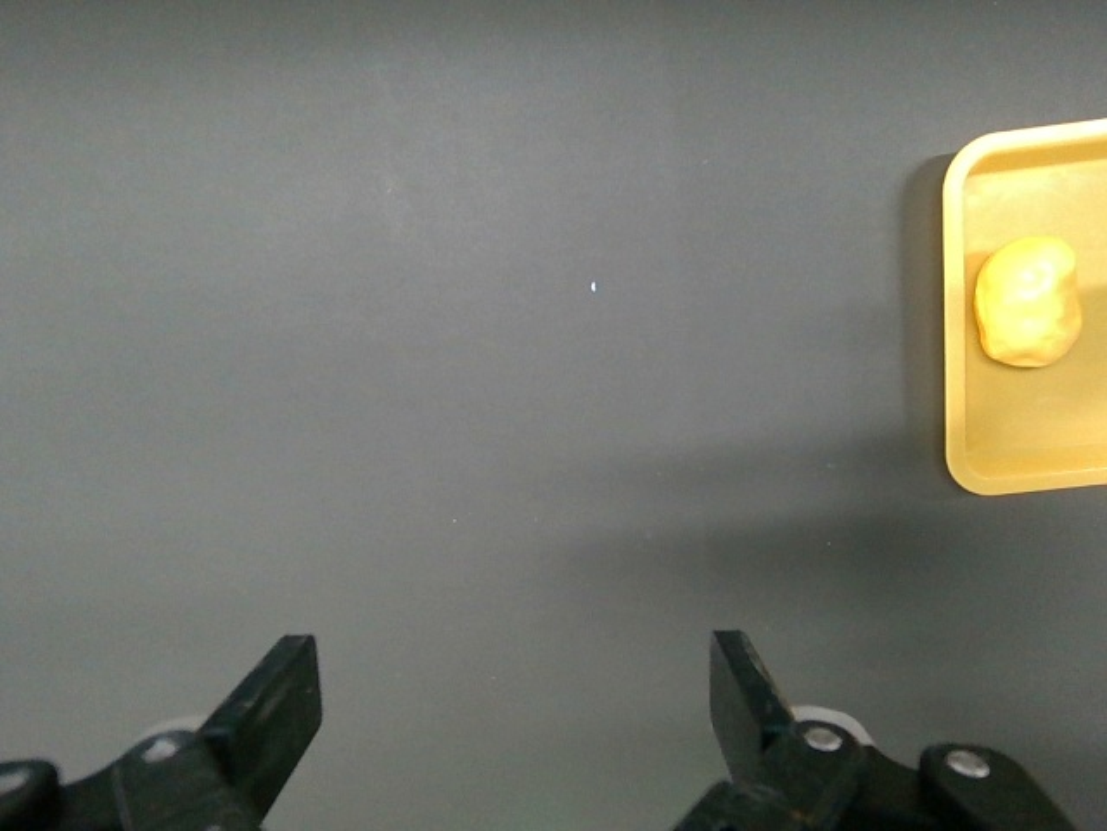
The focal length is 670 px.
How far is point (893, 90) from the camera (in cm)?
48.5
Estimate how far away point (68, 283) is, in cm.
52.2
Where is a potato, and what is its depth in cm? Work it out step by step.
Location: (1028, 302)
Edges: (1020, 239), (1034, 368)
Span in pixels = sqrt((1034 - 1020)**2 + (368 - 239)**2) = 130 px
Real span ~ 9.2 cm
Depth = focal length * real span / span in pixels = 670 * 9.2 / 130 = 47.4 cm
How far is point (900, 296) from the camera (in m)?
0.510
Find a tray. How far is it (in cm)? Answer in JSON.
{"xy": [964, 329], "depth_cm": 49.7}
